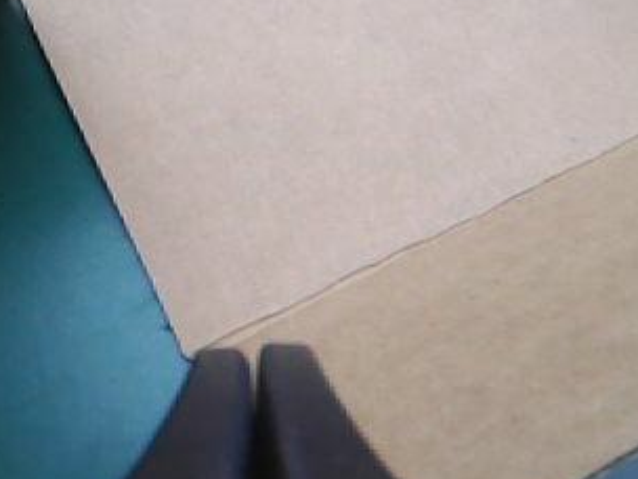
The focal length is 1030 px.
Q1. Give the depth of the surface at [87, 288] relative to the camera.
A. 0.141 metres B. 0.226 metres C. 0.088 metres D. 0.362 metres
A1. B

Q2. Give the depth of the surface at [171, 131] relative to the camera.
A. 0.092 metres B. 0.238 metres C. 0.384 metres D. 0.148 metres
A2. B

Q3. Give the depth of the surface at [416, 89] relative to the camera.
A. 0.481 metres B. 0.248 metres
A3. B

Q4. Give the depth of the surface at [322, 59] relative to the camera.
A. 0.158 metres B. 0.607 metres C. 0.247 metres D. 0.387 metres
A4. C

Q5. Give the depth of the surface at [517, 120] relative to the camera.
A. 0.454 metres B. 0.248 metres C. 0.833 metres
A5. B

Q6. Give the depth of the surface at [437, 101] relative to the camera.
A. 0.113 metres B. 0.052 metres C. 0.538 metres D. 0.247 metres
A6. D

